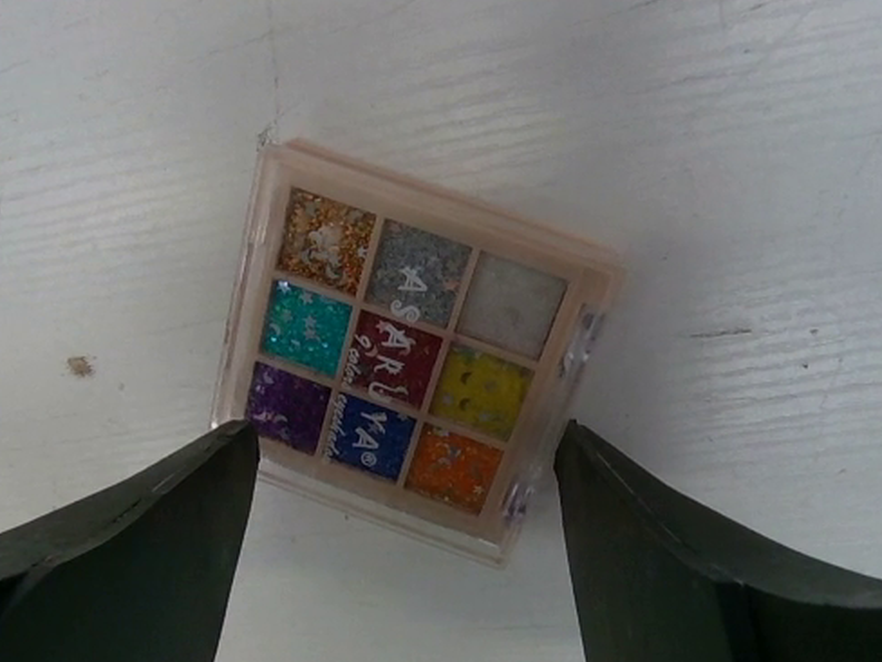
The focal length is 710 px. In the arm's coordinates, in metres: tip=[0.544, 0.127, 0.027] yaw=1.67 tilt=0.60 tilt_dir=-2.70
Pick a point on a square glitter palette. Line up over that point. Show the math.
Square glitter palette: pixel (412, 326)
Going straight down, the gripper lands at: (406, 437)
Error right in the picture ≈ 0.001 m
Error up in the picture ≈ 0.025 m
Picture right, in the arm's axes = (cos(yaw), sin(yaw)) = (cos(1.67), sin(1.67)) = (-0.099, 0.995)
Picture up, in the arm's axes = (-sin(yaw), cos(yaw)) = (-0.995, -0.099)
Move = error right × picture right + error up × picture up = 0.001 × (-0.099, 0.995) + 0.025 × (-0.995, -0.099) = (-0.025, -0.001) m
New position = tip + move = (0.544, 0.127) + (-0.025, -0.001) = (0.519, 0.126) m
Distance to move = √((-0.025)² + (-0.001)²) = 0.025 m
Lined up before moving (within 0.02 m)? 0.025 ≥ 0.02, so no
